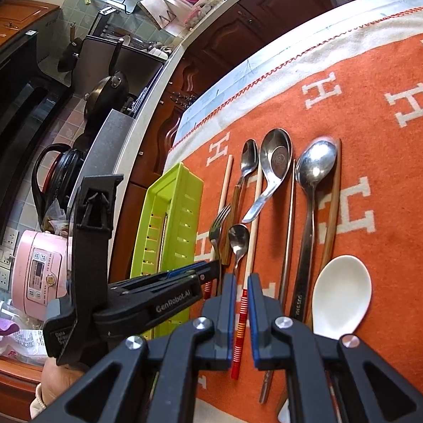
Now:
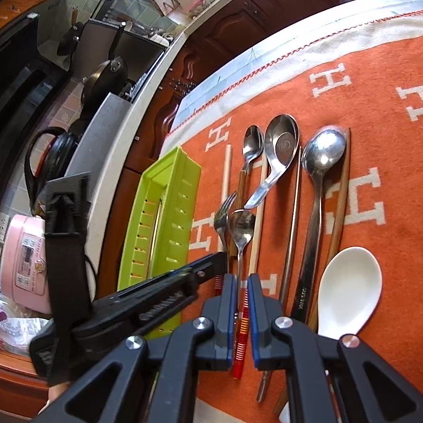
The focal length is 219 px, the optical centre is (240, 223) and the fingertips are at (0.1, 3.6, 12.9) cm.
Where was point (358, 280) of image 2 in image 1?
[349, 287]
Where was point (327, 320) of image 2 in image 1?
[321, 326]
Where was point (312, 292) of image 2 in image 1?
[307, 300]
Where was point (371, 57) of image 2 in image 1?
[361, 64]
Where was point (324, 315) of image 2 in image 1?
[318, 321]
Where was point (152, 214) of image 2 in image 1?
[158, 228]
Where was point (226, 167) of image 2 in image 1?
[225, 182]
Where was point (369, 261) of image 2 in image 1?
[359, 269]
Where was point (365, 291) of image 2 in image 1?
[356, 298]
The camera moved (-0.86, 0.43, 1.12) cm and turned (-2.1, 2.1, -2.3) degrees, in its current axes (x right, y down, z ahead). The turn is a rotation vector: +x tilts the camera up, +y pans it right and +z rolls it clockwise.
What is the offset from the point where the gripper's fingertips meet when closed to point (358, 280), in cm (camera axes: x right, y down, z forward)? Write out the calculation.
Match in image 1: (349, 287)
Lens distortion: too large to triangulate
Depth ≈ 11.8 cm
Right of the camera ≈ 7.4 cm
Down from the camera ≈ 3.6 cm
From the fingertips = (right, down, depth) − fingertips = (7.4, 3.6, 11.8) − (0.1, 3.6, 12.9) = (7.3, 0.0, -1.1) cm
Between the fingers? no
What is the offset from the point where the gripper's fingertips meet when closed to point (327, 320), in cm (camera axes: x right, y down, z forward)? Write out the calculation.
Match in image 1: (321, 326)
Lens distortion: significant, but it mostly cancels in the depth
Without the rotation = (321, 326) rotated by (2.1, -2.1, 2.3) degrees = (307, 318)
Shift in x = 307 − 327 = -20 px
Pixels from centre = 307 − 240 = 67 px
Depth = (focal length × move right − pixels from centre × move ahead) ÷ shift = (219 × (-0.86) − 67 × 1.12) ÷ (-20) = (-188.34 − 75.04) ÷ (-20) = -263.38 ÷ (-20) = 13.2 cm
Right of the camera ≈ 6.1 cm
Down from the camera ≈ 6.7 cm
From the fingertips = (right, down, depth) − fingertips = (6.1, 6.7, 13.2) − (0.1, 3.6, 12.9) = (6.0, 3.1, 0.3) cm
Between the fingers? no
